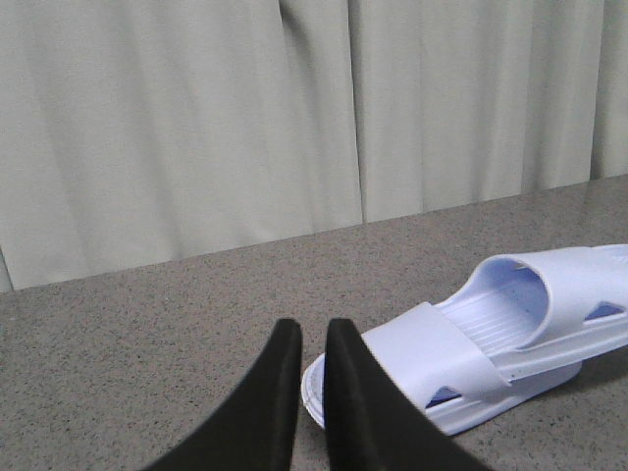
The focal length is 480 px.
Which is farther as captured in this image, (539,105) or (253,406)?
(539,105)

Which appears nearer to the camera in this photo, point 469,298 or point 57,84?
point 469,298

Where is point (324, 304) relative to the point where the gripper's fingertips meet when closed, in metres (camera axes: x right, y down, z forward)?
(0.011, 0.059, 0.387)

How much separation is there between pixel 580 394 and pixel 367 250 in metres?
0.28

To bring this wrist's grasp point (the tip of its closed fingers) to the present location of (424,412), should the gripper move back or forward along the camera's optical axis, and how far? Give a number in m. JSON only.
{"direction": "forward", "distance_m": 0.207}

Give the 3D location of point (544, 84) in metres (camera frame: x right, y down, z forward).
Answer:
(0.329, -0.188, 0.700)

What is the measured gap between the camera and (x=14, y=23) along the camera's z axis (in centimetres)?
46.6

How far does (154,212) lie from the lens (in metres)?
0.57

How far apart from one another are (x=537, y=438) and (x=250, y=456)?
346 mm

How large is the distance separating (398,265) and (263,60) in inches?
11.12

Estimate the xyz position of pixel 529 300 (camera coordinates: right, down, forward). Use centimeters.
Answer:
(16.9, 6.7, 38.4)

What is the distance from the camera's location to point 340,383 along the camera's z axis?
0.09 meters

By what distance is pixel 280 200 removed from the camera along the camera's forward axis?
2.032 ft

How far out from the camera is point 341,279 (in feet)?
1.79

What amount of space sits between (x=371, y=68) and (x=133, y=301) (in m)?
0.39

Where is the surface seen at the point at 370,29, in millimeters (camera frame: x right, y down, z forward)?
(66, -219, 573)

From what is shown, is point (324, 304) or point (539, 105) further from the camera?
point (539, 105)

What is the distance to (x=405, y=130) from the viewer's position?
0.63m

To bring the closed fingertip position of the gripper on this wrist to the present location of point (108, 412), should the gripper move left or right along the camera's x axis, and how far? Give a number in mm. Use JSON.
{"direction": "left", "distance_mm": 162}

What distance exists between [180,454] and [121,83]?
0.52 meters

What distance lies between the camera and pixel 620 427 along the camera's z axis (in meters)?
0.35

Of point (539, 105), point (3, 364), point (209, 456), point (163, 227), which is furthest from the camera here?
point (539, 105)

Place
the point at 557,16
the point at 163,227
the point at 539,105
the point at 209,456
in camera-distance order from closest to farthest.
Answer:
1. the point at 209,456
2. the point at 163,227
3. the point at 557,16
4. the point at 539,105

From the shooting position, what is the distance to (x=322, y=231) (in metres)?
0.66

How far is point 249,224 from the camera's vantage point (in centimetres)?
62.1

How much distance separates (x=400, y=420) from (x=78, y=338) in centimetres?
47.5

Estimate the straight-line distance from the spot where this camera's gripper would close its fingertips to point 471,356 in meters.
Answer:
0.24
